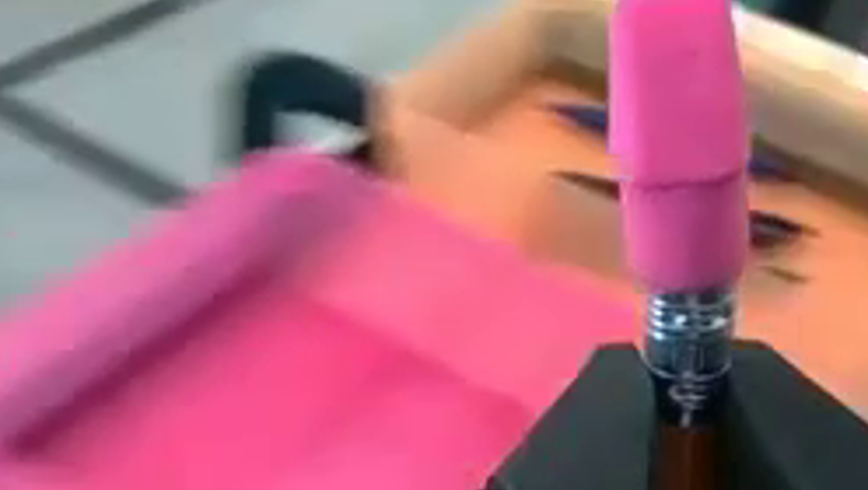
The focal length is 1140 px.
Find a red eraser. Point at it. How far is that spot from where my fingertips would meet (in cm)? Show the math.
Where the fingertips would meet: at (690, 404), depth: about 11.0 cm
Red eraser: at (673, 50), depth: about 9.2 cm
Forward = object depth - fingertip depth = 9.2 - 11.0 = -1.8 cm
Right of the fingertips: about -0.3 cm
Down from the fingertips: about -3.2 cm
Distance = sqrt(forward^2 + right^2 + down^2) = sqrt((-1.8)^2 + (-0.3)^2 + (-3.2)^2) = 3.7 cm
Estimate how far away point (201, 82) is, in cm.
223.2
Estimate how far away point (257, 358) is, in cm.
46.6
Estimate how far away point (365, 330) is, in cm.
49.1
